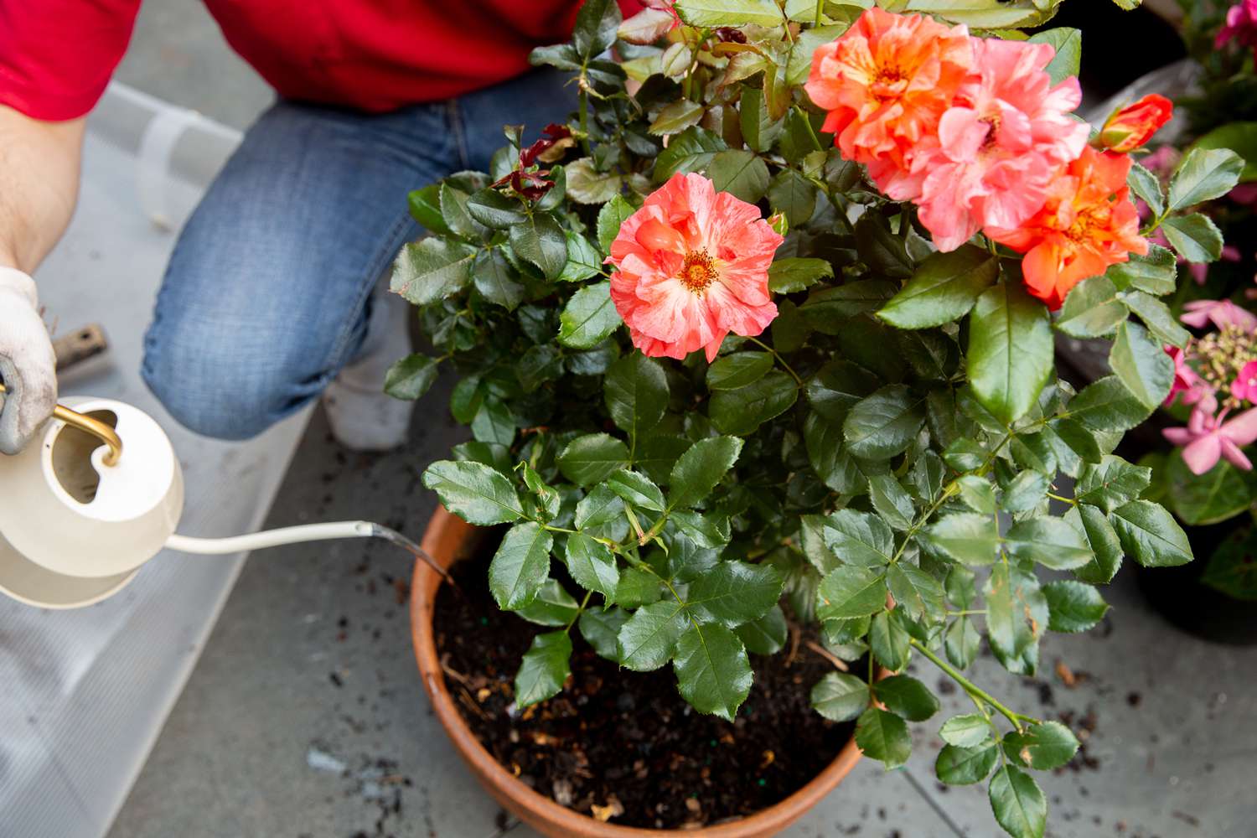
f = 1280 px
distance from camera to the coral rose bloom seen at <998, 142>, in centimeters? 57.1 centimeters
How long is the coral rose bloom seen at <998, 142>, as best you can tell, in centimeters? 10.3 centimeters
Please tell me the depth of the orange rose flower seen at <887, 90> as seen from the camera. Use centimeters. 57.7 centimeters
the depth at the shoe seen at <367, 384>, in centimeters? 121.2 centimeters
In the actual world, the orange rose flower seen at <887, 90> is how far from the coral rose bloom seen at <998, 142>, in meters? 0.054 meters
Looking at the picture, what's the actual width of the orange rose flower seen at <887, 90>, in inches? 2.9 inches
